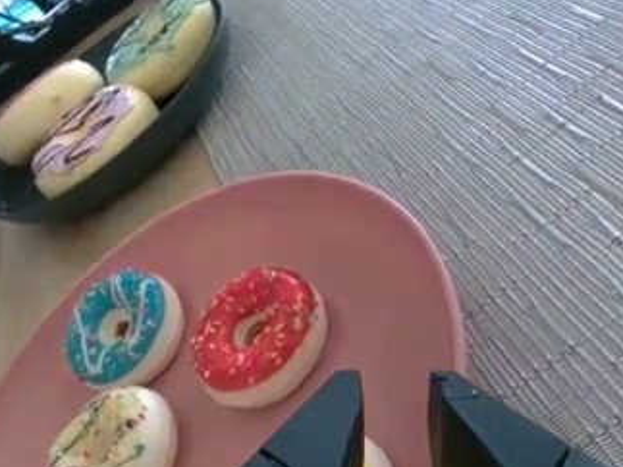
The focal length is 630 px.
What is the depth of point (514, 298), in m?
0.190
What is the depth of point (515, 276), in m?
0.193
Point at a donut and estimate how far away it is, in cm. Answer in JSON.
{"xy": [257, 340], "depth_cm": 20.4}
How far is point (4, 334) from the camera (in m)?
0.332
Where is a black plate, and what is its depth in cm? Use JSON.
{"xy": [137, 163], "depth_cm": 34.1}
